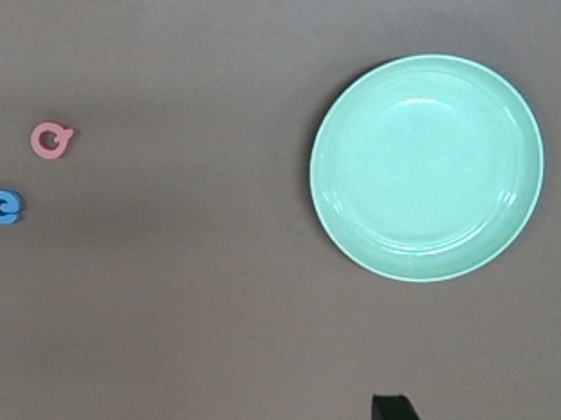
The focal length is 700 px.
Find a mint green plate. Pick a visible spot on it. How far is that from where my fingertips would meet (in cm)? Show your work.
Where the fingertips would meet: at (165, 410), depth ≈ 16.4 cm
Mint green plate: at (430, 148), depth ≈ 61.1 cm
Ahead = object depth - fingertip depth = 61.1 - 16.4 = 44.7 cm
Right of the fingertips ≈ 20.2 cm
Down from the fingertips ≈ -6.6 cm
Straight-line distance = √(ahead² + right² + down²) = √(44.7² + 20.2² + (-6.6)²) = 49.5 cm
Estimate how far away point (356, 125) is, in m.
0.609
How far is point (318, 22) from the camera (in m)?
0.597
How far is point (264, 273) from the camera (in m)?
0.640
